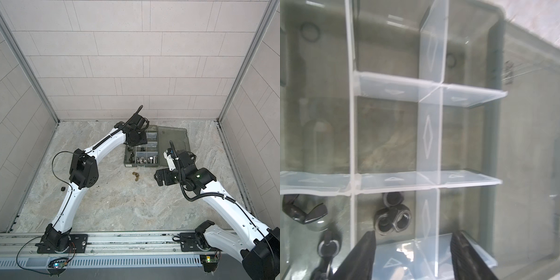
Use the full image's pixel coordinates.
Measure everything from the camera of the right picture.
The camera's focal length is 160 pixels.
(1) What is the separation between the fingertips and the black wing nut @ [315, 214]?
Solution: Roughly 9.7 cm
